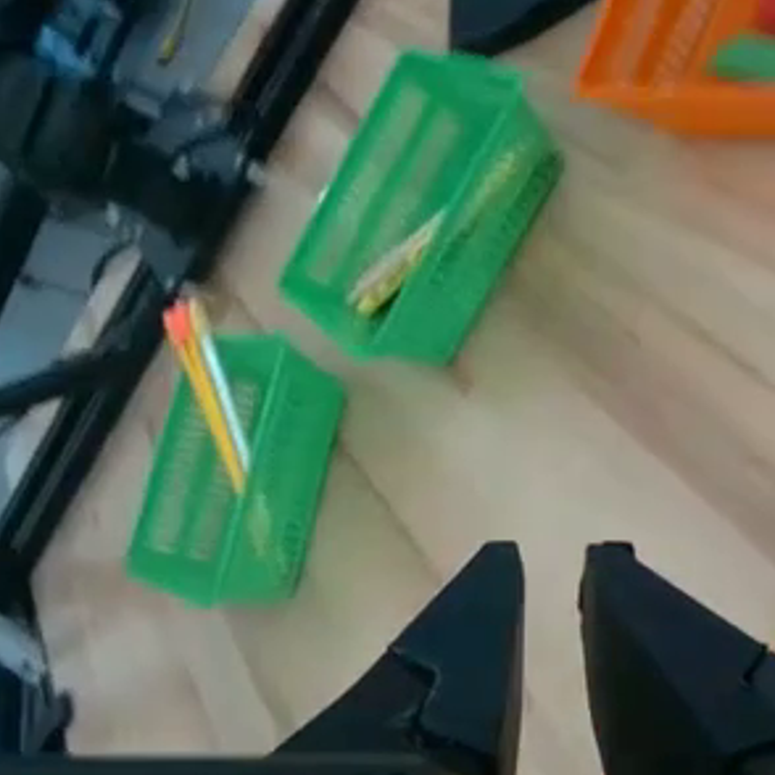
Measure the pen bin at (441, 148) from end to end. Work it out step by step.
Physical span ≈ 15.5 cm
Edge pixels: (347, 348), (504, 70)
Span in pixels = √((504 − 347)² + (348 − 70)²) = 319 px
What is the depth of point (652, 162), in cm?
39.7
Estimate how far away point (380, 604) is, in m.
0.439
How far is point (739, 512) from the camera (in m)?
0.321
